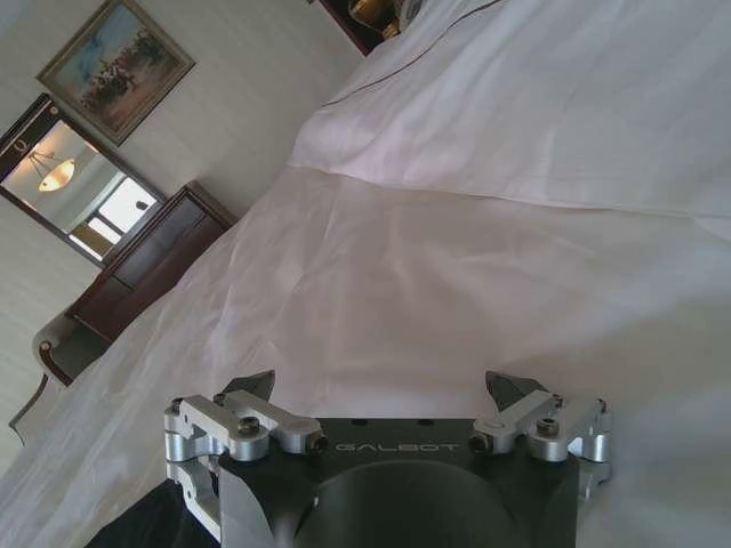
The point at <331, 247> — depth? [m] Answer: about 0.45 metres
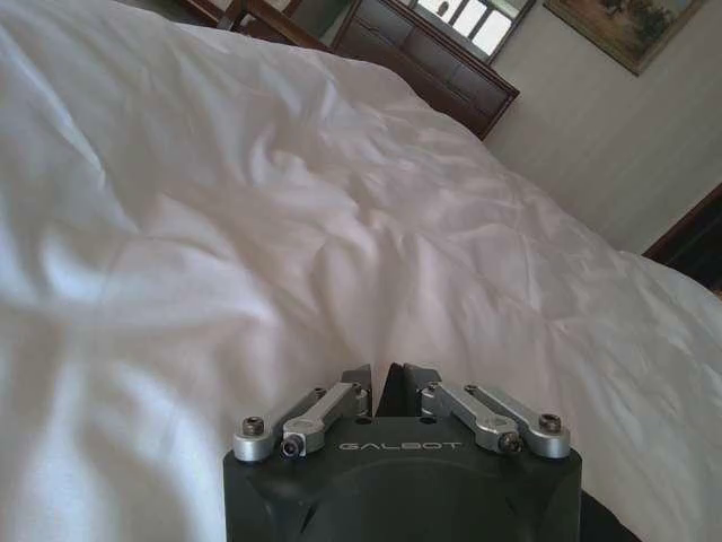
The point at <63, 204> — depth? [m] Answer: about 0.19 metres
